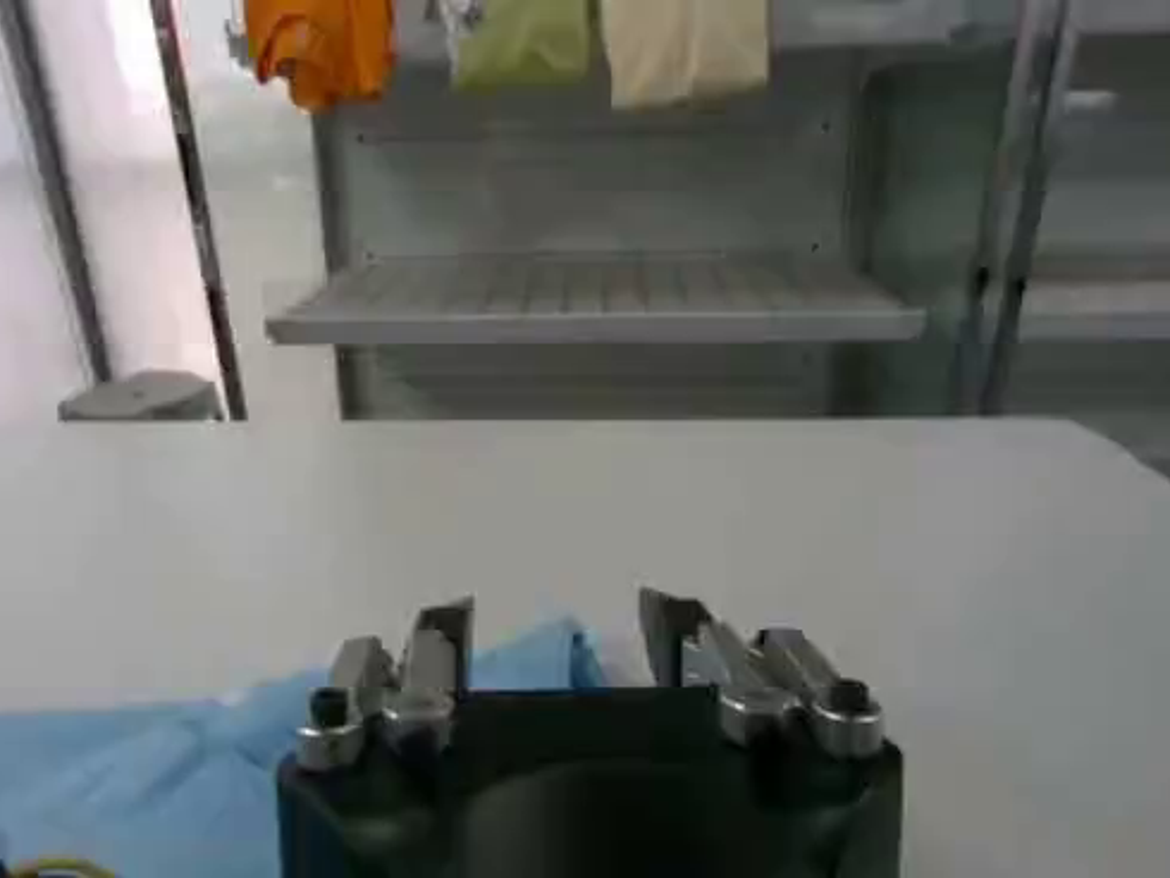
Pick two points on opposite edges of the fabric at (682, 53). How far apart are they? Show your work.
True size ~ 18.9 cm
Edge pixels: (607, 53), (767, 53)
Apparent size = 767 - 607 = 160 px
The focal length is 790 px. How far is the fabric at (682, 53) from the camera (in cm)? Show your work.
Depth = focal length * true size / apparent size = 790 * 18.9 / 160 = 93.3 cm
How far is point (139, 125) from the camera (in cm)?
160.9
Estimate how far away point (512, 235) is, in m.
1.404
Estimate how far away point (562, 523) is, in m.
0.435
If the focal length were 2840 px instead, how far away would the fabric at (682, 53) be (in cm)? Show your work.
Depth = focal length * true size / apparent size = 2840 * 18.9 / 160 = 335.5 cm
